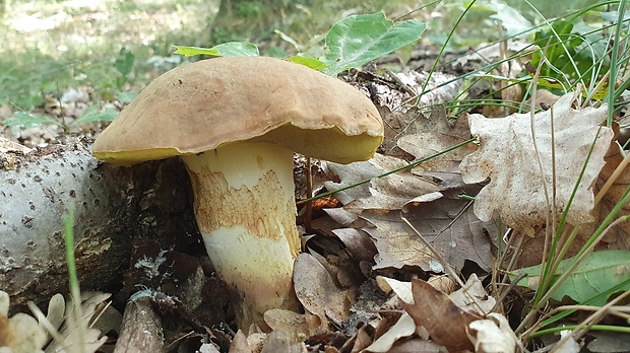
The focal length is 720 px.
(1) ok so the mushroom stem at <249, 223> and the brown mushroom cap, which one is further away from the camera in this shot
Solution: the mushroom stem
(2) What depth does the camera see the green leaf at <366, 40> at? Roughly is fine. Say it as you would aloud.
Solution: thirty-nine centimetres
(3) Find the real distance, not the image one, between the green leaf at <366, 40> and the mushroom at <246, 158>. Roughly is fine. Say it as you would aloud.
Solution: twelve centimetres
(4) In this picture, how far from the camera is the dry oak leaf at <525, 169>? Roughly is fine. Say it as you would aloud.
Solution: twenty-eight centimetres
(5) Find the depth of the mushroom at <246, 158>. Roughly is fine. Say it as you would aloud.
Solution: thirty-one centimetres
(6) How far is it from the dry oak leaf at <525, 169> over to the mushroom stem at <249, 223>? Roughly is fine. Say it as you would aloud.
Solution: twelve centimetres
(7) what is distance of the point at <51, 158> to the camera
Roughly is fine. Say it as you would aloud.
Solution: thirty-one centimetres
